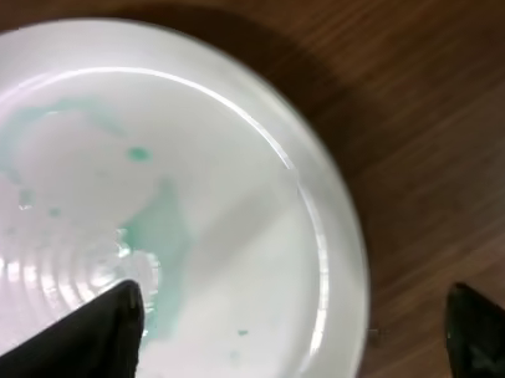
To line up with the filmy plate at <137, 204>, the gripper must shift left.
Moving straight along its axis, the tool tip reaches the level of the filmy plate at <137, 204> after 2.4in.
